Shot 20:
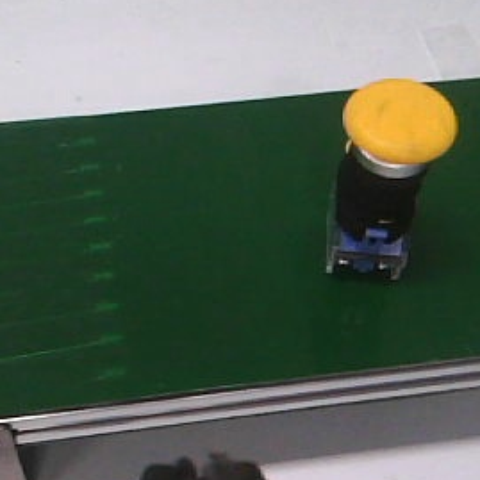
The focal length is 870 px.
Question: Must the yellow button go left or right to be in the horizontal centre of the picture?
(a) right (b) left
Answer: b

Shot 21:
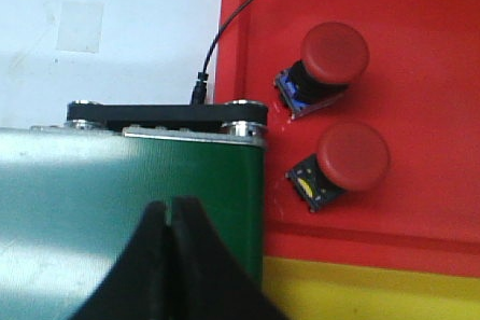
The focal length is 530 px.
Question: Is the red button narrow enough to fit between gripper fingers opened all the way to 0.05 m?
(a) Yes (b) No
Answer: a

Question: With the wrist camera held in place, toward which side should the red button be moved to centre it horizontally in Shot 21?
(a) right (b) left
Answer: b

